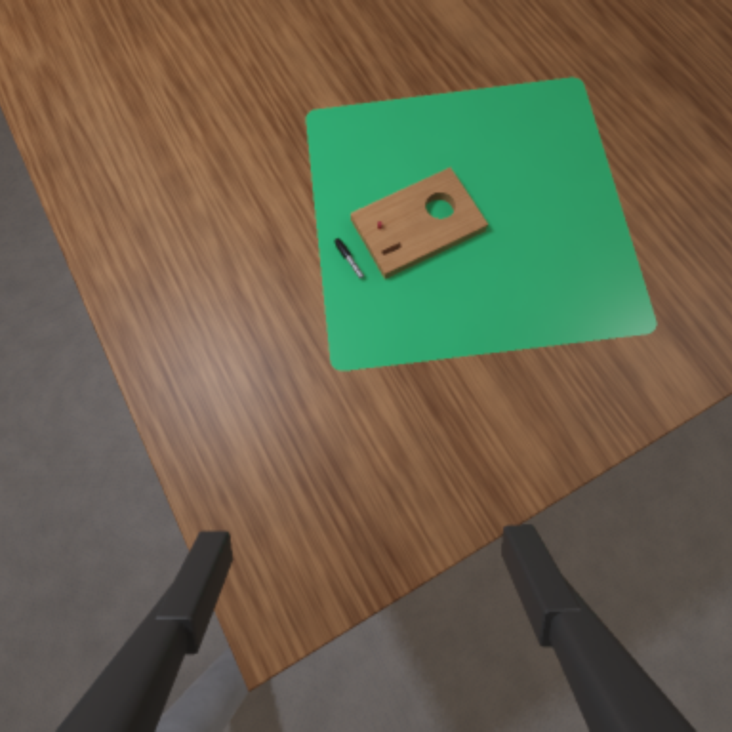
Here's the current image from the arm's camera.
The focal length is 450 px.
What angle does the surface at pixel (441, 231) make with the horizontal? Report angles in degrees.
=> roughly 1 deg
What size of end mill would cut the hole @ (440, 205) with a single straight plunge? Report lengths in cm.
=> roughly 3.3 centimeters
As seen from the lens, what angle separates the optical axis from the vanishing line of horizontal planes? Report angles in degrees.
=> roughly 75 deg
